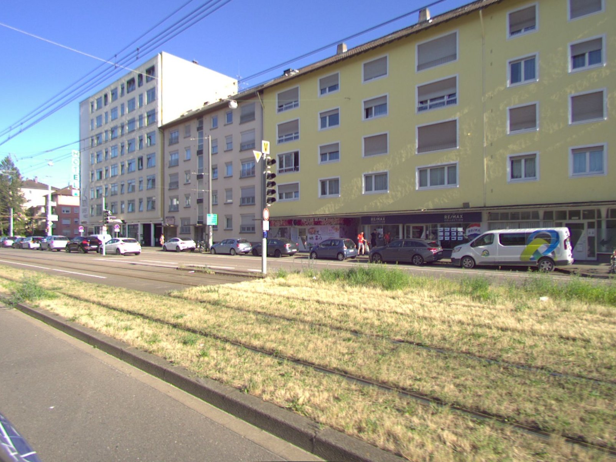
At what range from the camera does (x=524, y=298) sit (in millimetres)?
8308

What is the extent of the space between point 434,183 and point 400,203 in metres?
2.70

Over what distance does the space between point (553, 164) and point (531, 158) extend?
1219mm

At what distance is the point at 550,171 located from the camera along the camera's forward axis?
21766 millimetres

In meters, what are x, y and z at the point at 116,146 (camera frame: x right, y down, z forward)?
(-29.08, -12.45, 57.62)

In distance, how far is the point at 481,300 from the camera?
321 inches

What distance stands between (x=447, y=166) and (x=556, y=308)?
19.5 metres

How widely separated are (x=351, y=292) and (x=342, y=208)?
21.6 meters

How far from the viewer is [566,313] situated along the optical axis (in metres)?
7.15

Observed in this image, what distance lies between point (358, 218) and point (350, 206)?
47.9 inches

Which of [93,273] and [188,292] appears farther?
[93,273]

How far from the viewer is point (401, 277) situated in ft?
29.8

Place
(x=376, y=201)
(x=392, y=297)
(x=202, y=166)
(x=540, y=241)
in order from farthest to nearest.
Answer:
(x=202, y=166), (x=376, y=201), (x=540, y=241), (x=392, y=297)

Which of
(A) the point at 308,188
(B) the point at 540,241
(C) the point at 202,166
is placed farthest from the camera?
(C) the point at 202,166

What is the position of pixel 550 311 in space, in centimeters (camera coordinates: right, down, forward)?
(450, 145, 720)

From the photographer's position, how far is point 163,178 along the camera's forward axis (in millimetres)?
49238

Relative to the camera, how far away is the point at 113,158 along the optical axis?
58076mm

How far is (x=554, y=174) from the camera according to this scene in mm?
21622

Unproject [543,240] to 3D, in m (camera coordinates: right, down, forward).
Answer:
(10.92, 0.42, 18.03)

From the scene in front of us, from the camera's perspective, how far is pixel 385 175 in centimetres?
2864

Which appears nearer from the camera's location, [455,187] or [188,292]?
[188,292]

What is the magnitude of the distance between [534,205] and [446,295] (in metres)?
16.6

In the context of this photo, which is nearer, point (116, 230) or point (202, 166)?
point (202, 166)
